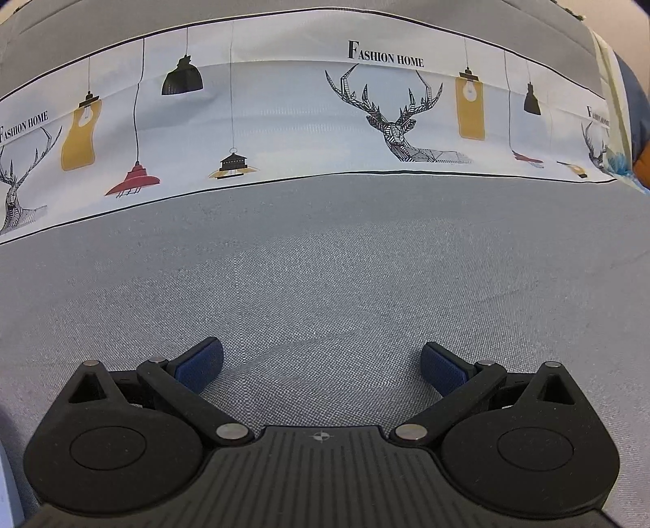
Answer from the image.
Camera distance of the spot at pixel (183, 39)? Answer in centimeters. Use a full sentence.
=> The camera sees the spot at pixel (183, 39) at a depth of 30.5 cm.
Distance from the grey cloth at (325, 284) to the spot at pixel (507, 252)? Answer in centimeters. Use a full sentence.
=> A straight line from the spot at pixel (507, 252) to the grey cloth at (325, 284) would be 16.2 cm long.
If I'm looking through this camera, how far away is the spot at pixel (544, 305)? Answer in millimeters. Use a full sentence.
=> The distance between the lens and the spot at pixel (544, 305) is 179 mm.
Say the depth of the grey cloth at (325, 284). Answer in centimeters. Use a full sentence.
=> Seen from the camera, the grey cloth at (325, 284) lies at a depth of 19.8 cm.
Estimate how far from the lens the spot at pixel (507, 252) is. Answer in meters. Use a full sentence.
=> The camera sees the spot at pixel (507, 252) at a depth of 0.227 m.
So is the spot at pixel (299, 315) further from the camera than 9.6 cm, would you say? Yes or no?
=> Yes.
